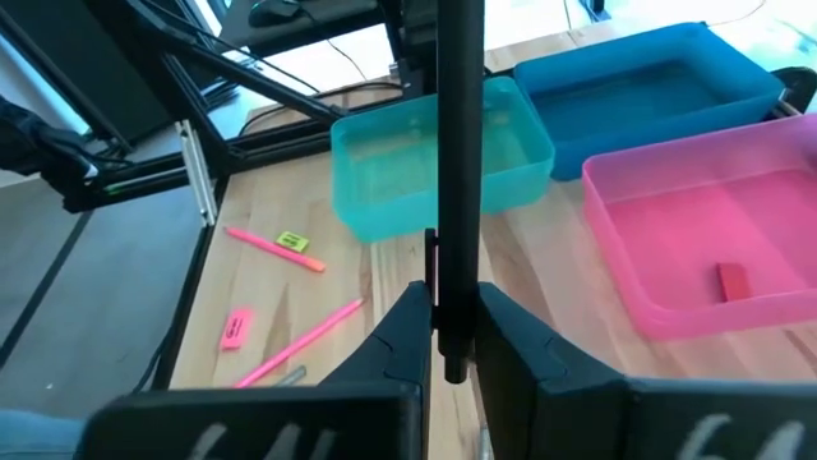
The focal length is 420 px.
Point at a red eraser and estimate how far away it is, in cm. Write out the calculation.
Location: (236, 327)
Endpoints: (231, 349), (242, 309)
Apparent size = sqrt((242 - 231)^2 + (349 - 309)^2) = 41 px
Actual size: about 4.7 cm
Distance = focal length * actual size / apparent size = 420 * 4.7 / 41 = 48.1 cm
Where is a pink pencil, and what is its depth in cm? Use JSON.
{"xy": [347, 311], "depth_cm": 44.8}
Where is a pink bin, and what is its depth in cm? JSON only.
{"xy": [702, 199], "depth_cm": 45.0}
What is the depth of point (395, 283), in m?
0.463
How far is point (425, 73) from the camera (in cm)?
60.2
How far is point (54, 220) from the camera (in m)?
2.206
